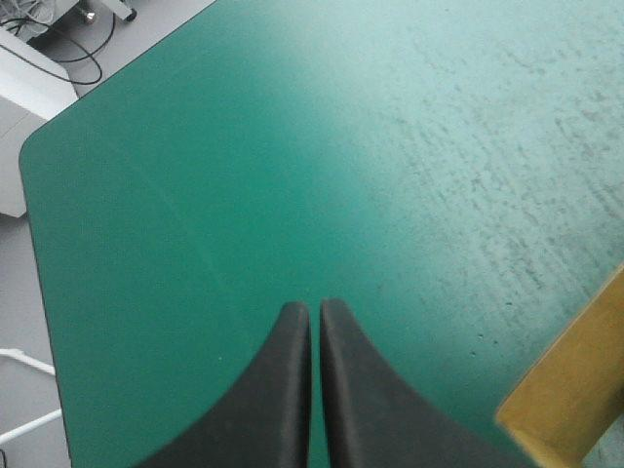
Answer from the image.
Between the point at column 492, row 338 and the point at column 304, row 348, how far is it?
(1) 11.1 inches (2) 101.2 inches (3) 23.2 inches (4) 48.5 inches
1
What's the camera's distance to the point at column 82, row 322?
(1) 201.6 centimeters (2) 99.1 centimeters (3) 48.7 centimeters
3
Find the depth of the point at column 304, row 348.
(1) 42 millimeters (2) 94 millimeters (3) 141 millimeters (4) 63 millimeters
2
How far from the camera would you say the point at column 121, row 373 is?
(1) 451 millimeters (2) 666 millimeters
1
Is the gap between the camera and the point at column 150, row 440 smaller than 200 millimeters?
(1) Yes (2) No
2
